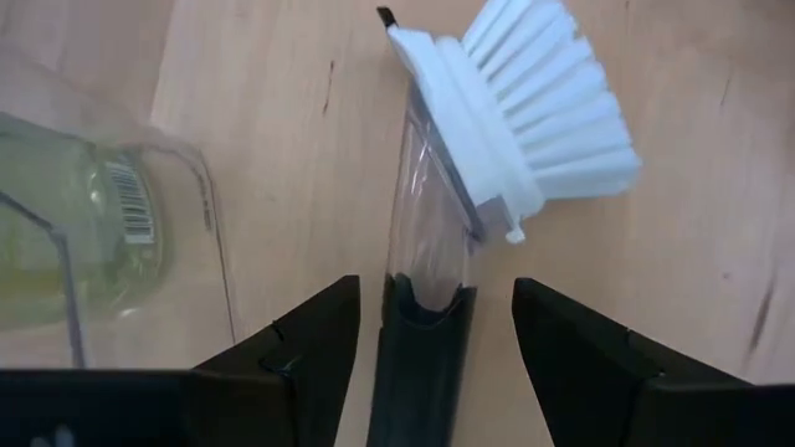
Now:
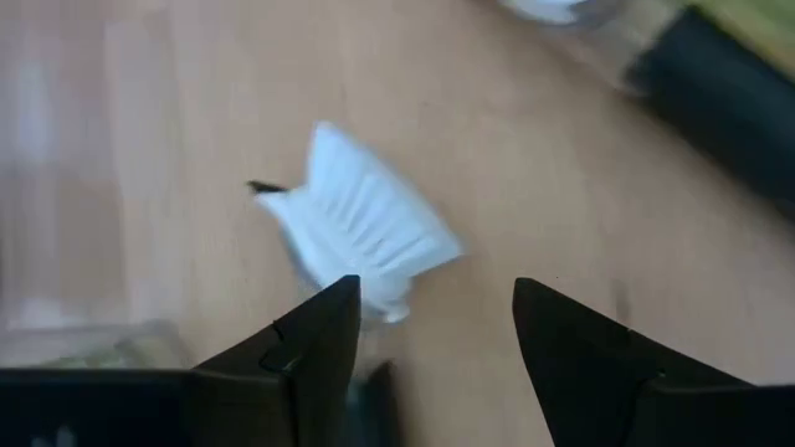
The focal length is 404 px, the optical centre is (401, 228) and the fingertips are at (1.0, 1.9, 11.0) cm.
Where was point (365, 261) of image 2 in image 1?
[521, 155]
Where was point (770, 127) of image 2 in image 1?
out of view
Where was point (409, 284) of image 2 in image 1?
[543, 206]
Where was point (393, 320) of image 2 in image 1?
[512, 240]
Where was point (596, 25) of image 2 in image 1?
out of view
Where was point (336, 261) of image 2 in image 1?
[476, 138]
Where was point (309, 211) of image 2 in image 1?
[463, 69]
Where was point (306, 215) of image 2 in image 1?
[456, 72]
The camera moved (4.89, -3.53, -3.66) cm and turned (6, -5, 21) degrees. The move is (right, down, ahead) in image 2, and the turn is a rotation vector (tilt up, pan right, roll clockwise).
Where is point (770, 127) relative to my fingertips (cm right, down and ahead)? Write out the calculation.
In image 1: out of view, so can't triangulate
Depth: about 12.3 cm
Right of the camera: about 11.4 cm
Down from the camera: about -3.1 cm
From the fingertips = (right, down, depth) - fingertips = (11.4, -3.1, 12.3) - (1.0, 1.9, 11.0) = (10.4, -5.0, 1.3) cm
Would closing now pinch that exact spot? no
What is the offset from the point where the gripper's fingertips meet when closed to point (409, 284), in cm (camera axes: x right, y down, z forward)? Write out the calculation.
In image 1: (543, 206)
Lens distortion: small
Without the rotation = (543, 206) rotated by (-6, 5, -21) degrees = (572, 190)
Shift in x = 572 - 409 = 163 px
Pixels from centre = 572 - 401 = 171 px
Depth = (focal length * move right - pixels from centre * move ahead) / shift = (404 * 4.89 - 171 * (-3.66)) / 163 = (1975.56 - (-625.86)) / 163 = 2601.42 / 163 = 16.0 cm
Right of the camera = (x - centre x) * depth / focal length = (409 - 401) * 16.0 / 404 = 0.3 cm
Down from the camera = (y - centre y) * depth / focal length = (284 - 228) * 16.0 / 404 = 2.2 cm
From the fingertips = (right, down, depth) - fingertips = (0.3, 2.2, 16.0) - (1.0, 1.9, 11.0) = (-0.7, 0.3, 5.0) cm
Would closing now pinch that exact spot? no
